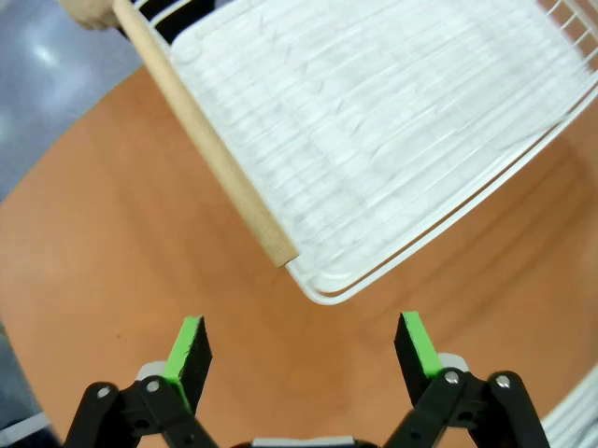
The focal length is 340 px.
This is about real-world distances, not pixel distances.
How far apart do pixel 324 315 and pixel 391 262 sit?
75 mm

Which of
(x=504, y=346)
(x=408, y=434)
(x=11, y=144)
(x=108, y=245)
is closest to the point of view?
(x=408, y=434)

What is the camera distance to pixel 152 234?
31.0 centimetres

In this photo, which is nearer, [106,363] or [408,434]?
[408,434]

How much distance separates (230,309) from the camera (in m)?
0.297

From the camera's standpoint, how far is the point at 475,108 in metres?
0.294

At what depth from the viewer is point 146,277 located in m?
0.306

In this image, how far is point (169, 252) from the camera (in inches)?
12.06

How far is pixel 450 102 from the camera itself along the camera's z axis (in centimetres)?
29.7

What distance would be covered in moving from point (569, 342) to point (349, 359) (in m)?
0.247

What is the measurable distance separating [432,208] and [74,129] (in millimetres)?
406

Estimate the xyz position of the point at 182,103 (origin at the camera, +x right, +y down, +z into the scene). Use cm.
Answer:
(-6.6, -7.2, 17.6)

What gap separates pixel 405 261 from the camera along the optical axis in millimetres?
289

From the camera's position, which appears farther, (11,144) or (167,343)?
(11,144)

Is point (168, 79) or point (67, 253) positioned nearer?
point (168, 79)

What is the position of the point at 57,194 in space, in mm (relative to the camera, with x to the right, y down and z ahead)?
(-283, -40, 326)

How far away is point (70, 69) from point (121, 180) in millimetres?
1310

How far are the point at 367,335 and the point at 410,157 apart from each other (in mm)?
165

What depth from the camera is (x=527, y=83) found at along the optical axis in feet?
0.957

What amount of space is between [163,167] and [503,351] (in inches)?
15.03

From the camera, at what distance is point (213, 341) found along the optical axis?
0.965ft

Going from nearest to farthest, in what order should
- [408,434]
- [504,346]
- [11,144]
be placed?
[408,434] < [504,346] < [11,144]

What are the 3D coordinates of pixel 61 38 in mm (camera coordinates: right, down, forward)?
(-1151, -923, 1158)
